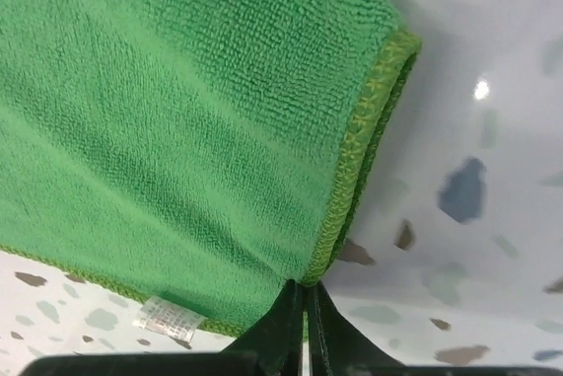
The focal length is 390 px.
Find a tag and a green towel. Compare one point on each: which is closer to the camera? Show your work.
Tag: at (160, 316), depth ~ 17.3 cm
Green towel: at (181, 145), depth ~ 12.0 cm
Compare the depths: 12.0 < 17.3
Closer: green towel
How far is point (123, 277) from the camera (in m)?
0.173
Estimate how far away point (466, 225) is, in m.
0.117
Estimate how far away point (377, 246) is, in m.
0.131
